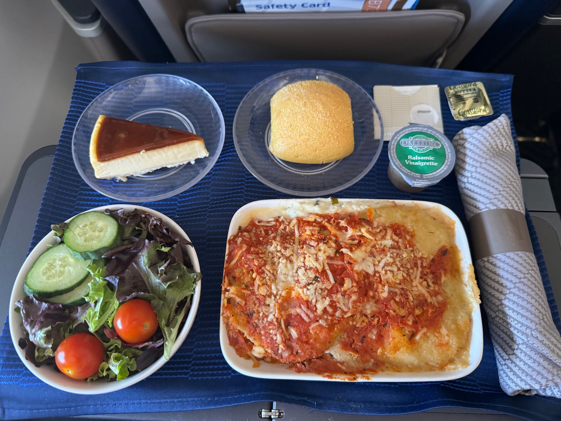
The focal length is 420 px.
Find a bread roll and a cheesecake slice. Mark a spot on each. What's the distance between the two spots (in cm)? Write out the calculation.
Bread roll: pixel (312, 123), depth ≈ 30.7 cm
Cheesecake slice: pixel (139, 148), depth ≈ 31.3 cm
Offset across the image ≈ 13.0 cm
Depth offset = 31.3 - 30.7 = 0.6 cm
Distance = √(offset across the image² + depth offset²) = √(13.0² + 0.6²) = 13.0 cm
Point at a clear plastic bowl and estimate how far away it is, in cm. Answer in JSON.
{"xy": [155, 112], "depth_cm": 34.5}
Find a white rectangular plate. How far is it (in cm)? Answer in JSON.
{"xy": [379, 376], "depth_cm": 25.5}
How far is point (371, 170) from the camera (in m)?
0.329
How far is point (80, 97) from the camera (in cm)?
35.1
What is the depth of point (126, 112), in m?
0.343
